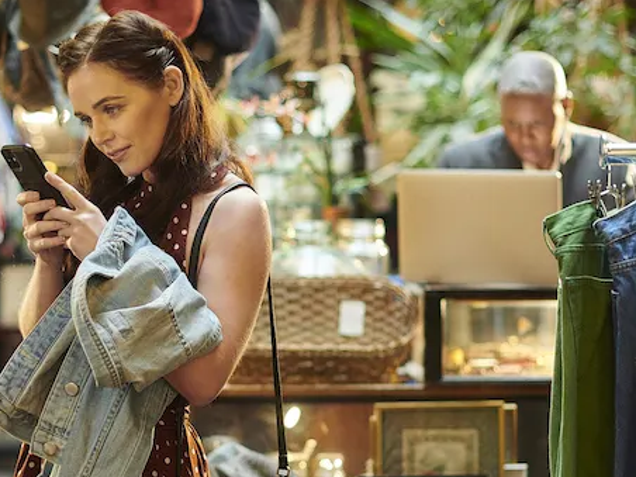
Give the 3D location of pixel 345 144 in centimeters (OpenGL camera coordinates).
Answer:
(12, 39, -673)

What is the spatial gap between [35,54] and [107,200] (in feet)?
6.44

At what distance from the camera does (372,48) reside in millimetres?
9066

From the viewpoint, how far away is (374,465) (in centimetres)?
367

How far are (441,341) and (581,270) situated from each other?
1261 mm

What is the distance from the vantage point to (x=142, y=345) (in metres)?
2.34

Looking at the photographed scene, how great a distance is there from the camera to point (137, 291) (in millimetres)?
2360

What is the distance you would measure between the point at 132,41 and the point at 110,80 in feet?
0.23

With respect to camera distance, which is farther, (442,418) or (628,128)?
(628,128)

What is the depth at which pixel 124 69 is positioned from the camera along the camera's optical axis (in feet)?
8.09

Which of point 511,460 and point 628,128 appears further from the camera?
point 628,128

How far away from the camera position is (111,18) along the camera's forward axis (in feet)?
8.24

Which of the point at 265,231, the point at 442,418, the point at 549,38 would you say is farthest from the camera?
the point at 549,38

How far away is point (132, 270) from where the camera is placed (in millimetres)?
2359

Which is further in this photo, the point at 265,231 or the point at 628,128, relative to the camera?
the point at 628,128

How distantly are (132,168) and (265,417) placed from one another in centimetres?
142

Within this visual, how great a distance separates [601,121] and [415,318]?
3.74 meters

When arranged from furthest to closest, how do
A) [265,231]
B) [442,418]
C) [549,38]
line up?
[549,38] → [442,418] → [265,231]

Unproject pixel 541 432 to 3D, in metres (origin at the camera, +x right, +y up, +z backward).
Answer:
(0.54, -0.47, -3.83)

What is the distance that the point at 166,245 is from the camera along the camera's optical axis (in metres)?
2.53

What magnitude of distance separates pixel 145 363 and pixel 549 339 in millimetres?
1699

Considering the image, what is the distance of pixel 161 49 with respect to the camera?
2504 mm

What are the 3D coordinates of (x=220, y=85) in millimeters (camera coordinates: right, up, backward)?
(-249, 390, -4168)
